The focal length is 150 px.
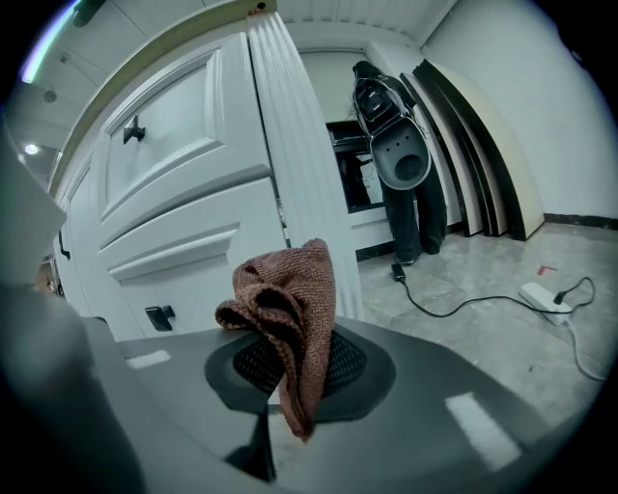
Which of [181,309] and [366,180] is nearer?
[181,309]

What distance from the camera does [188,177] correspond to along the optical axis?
0.096m

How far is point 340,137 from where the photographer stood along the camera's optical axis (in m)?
1.216

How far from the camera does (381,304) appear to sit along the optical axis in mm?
549

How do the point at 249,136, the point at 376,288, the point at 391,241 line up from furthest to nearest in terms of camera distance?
the point at 391,241 → the point at 376,288 → the point at 249,136

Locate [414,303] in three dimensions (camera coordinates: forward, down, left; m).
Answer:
(0.470, 0.242, -0.414)

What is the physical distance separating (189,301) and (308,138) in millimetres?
183

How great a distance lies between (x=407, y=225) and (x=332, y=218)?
916mm

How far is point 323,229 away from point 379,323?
51.3 centimetres

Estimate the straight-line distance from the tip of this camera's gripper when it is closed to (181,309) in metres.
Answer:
0.127

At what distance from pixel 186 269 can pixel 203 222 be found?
0.166 feet

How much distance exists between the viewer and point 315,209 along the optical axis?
0.351 ft

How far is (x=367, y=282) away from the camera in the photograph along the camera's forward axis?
773mm

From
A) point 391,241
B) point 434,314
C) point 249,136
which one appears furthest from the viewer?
point 391,241

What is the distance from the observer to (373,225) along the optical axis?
1.092 metres

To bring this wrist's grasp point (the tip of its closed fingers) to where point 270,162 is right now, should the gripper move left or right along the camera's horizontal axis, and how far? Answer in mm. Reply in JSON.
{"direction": "left", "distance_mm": 22}

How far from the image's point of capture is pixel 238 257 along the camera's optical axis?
0.109 metres

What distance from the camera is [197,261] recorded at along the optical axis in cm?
11.0

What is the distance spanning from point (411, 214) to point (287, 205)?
95.9 cm

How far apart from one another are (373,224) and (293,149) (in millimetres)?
1123

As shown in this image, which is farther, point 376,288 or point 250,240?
point 376,288

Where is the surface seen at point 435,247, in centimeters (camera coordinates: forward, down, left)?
(81.2, 4.0, -87.2)

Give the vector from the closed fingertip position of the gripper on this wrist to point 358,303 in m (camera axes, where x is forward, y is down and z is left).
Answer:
(0.012, 0.001, -0.051)

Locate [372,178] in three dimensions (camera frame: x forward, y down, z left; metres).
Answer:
(1.259, -0.608, -0.604)

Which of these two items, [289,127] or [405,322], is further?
[405,322]

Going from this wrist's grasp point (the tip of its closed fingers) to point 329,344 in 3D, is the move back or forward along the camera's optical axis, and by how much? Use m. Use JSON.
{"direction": "back", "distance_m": 0.027}

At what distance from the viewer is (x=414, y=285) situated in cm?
58.8
